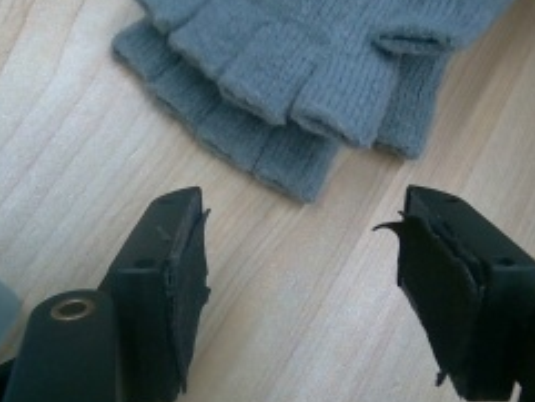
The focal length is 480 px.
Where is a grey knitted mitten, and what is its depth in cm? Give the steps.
Location: (285, 154)
Edges: (114, 46), (325, 179)
Size in the image = sqrt((325 - 114)^2 + (179 - 46)^2) = 249 px
Physical size ≈ 8.9 cm
Depth = focal length * physical size / size in the image = 480 * 8.9 / 249 = 17.2 cm
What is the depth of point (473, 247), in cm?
7.8
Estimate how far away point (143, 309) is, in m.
0.077
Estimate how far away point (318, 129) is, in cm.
15.5
